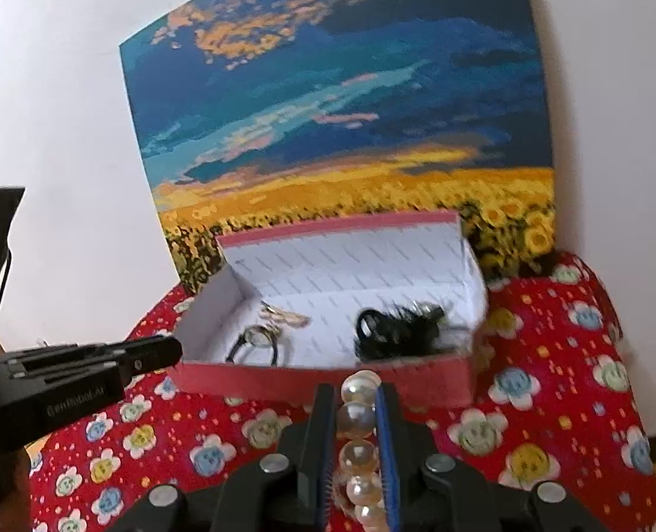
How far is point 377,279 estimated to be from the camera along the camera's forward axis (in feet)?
1.32

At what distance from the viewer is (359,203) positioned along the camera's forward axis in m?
0.39

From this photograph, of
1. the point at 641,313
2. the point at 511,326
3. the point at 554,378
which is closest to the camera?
the point at 554,378

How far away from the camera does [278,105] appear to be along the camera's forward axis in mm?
369

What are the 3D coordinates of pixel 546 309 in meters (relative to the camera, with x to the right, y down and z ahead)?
(0.207, 0.038, 0.301)

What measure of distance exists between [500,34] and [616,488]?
380 millimetres

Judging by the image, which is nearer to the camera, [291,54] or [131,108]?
[291,54]

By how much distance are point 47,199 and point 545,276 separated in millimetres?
919

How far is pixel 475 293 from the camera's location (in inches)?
11.91

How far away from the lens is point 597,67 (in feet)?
0.87

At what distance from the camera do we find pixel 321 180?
0.39 m

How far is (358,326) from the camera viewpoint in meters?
0.29

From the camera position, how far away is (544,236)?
1.090ft

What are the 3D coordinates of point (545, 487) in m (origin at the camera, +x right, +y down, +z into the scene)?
(0.047, 0.048, 0.059)

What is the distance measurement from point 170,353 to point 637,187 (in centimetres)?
49.6

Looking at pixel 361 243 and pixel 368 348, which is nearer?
pixel 368 348

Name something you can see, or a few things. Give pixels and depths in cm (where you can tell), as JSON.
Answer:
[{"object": "box", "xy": [272, 382], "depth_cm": 27.2}, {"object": "pearl bracelet", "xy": [355, 417]}]

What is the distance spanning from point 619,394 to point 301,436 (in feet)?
0.83
